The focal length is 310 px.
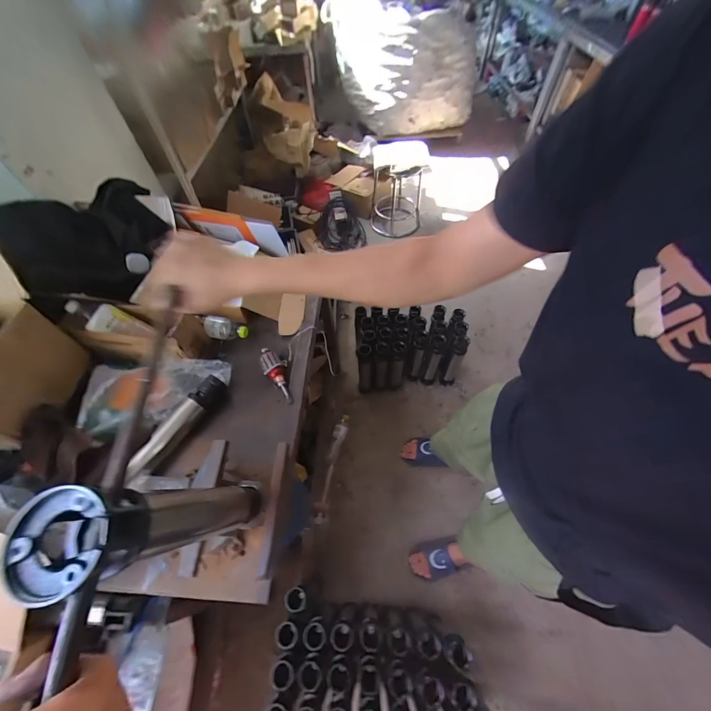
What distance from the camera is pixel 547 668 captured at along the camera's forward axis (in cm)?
100.7

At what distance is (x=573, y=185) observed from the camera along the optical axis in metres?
0.254

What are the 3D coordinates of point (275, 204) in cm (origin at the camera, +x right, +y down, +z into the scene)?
(-63.2, -119.4, 244.0)

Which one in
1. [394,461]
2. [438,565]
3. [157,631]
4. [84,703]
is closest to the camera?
[84,703]

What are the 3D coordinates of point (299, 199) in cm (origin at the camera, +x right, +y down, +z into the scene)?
(-46.7, -129.5, 256.1)

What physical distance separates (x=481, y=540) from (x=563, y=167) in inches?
25.39

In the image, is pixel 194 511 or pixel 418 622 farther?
pixel 418 622

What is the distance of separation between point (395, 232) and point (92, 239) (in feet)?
6.363

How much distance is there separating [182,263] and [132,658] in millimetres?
823

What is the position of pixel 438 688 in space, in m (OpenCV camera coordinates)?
(0.210, 0.843, 0.781)

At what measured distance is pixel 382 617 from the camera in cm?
109.9

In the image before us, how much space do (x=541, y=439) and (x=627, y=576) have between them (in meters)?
0.150

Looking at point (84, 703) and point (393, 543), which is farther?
point (393, 543)

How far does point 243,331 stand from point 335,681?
969 millimetres

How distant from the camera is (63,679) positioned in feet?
0.660

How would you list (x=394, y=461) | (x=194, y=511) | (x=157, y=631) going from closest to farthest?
(x=194, y=511)
(x=157, y=631)
(x=394, y=461)

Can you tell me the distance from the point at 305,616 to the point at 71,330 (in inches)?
44.56

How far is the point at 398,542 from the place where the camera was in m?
1.233

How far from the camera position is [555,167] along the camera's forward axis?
0.825 ft

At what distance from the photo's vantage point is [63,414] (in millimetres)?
664

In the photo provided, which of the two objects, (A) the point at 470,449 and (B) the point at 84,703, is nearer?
(B) the point at 84,703

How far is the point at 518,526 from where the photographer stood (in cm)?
51.5

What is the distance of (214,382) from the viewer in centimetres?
77.7
